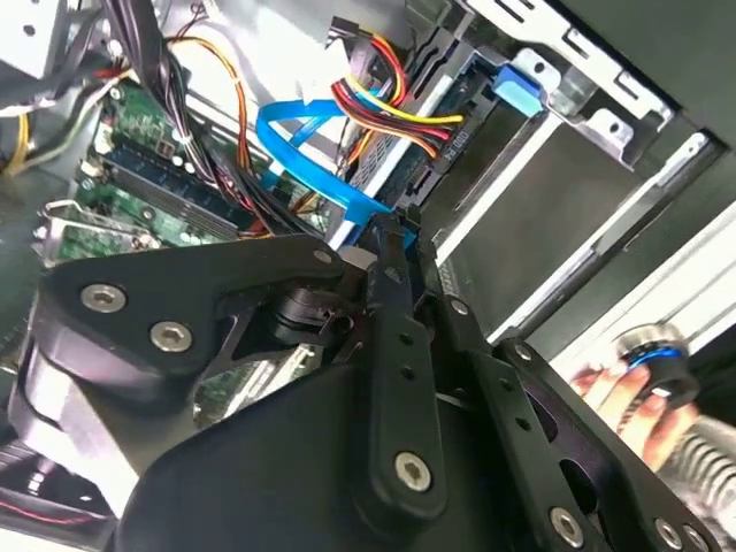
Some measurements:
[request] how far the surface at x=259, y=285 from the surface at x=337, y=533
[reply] 4.9 centimetres.
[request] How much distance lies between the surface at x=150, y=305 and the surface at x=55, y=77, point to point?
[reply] 20.5 centimetres.
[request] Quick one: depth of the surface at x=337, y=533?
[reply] 5.8 centimetres.
